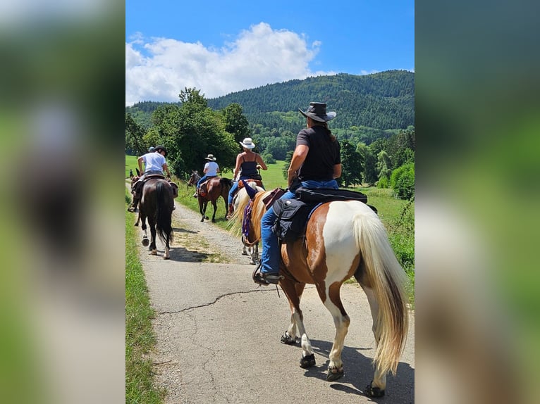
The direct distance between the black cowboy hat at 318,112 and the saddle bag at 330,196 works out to 70cm.
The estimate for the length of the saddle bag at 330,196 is 67cm.
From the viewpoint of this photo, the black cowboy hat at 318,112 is 439cm away.
